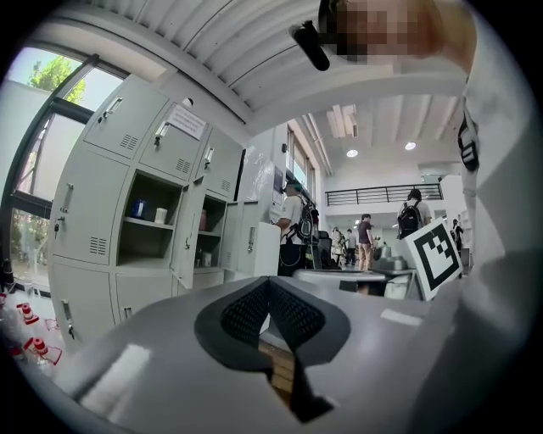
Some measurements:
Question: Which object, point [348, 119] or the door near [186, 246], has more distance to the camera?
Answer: Point [348, 119]

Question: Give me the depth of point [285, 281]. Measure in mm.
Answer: Around 96 mm

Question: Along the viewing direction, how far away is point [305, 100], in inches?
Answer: Around 43.6 in

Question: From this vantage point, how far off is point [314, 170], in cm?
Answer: Around 585.3 cm

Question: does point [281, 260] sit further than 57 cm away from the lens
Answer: Yes

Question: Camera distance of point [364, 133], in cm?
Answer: Around 378.0 cm

